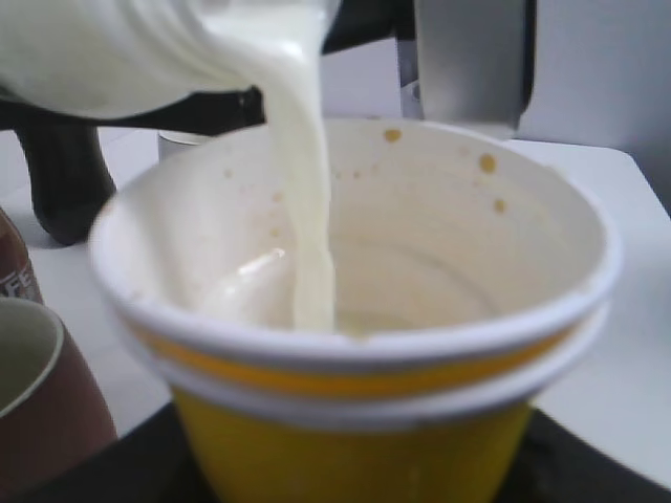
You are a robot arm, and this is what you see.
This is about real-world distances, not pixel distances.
est. distance point (39, 453) to point (586, 130): 60.0 cm.
point (583, 44) or point (666, 453) nearer camera: Point (666, 453).
farther from viewpoint point (648, 392) vs point (586, 130): Point (586, 130).
